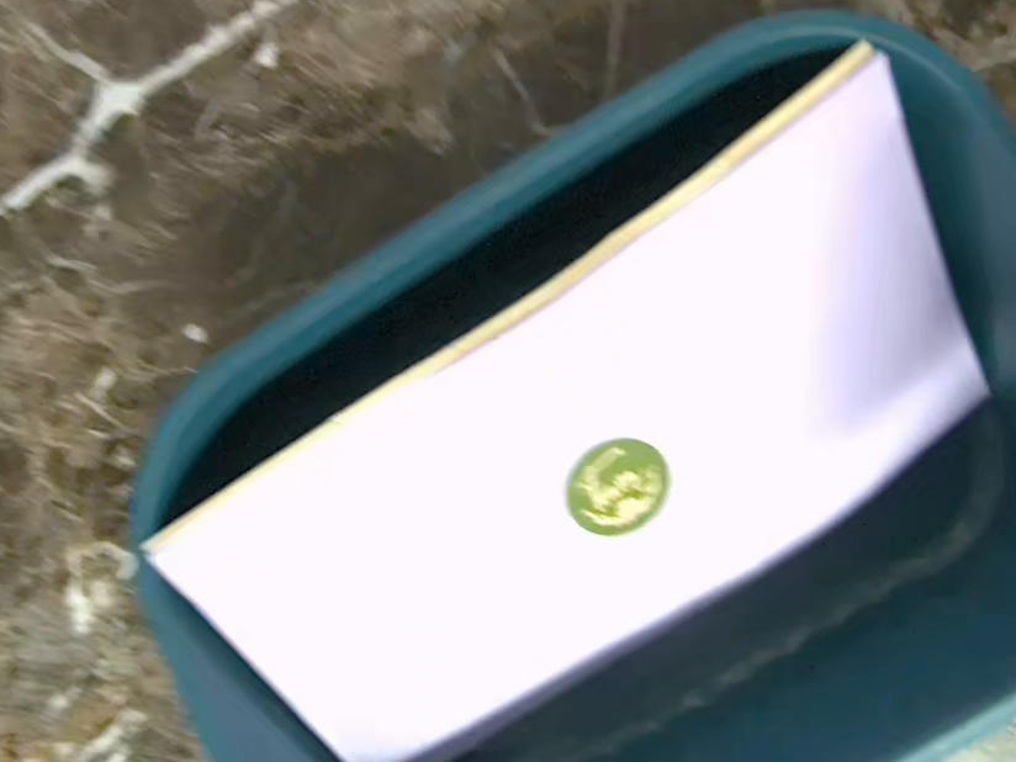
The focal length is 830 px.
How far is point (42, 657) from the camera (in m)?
0.290
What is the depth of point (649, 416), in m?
0.221
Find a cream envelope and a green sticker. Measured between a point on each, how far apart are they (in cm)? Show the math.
Cream envelope: at (678, 411), depth ≈ 22.3 cm
Green sticker: at (620, 477), depth ≈ 22.8 cm
Offset in the image plane ≈ 2.3 cm
Depth offset = 22.8 - 22.3 = 0.5 cm
Total distance = sqrt(offset in the image plane^2 + depth offset^2) = sqrt(2.3^2 + 0.5^2) = 2.4 cm
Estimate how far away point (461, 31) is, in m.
0.285
